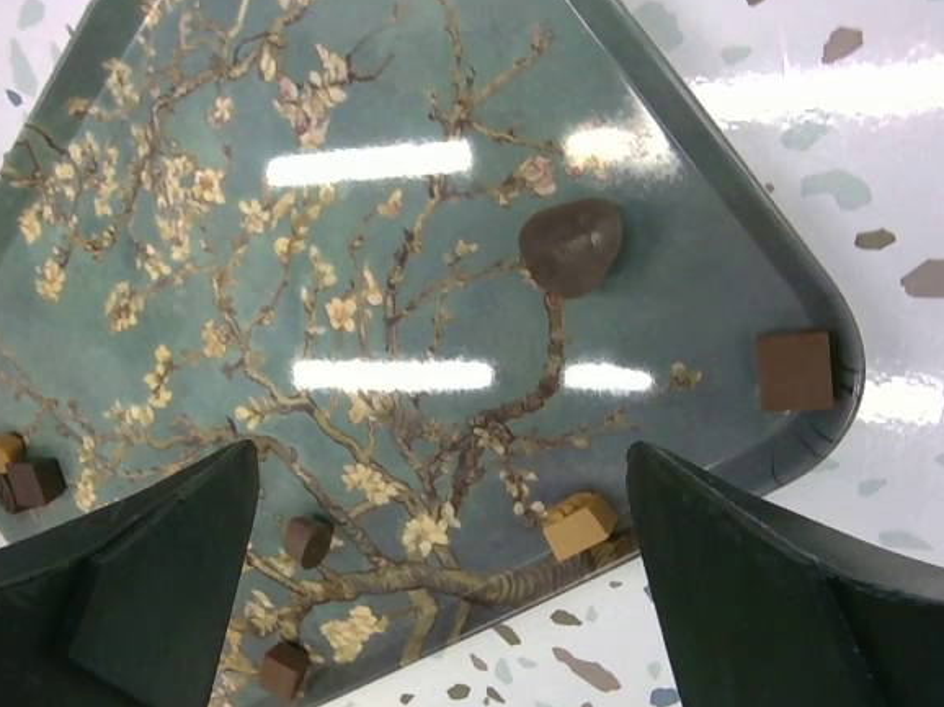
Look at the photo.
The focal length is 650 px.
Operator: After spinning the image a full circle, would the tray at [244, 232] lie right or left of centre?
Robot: Left
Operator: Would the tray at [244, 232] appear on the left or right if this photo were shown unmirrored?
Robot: Left
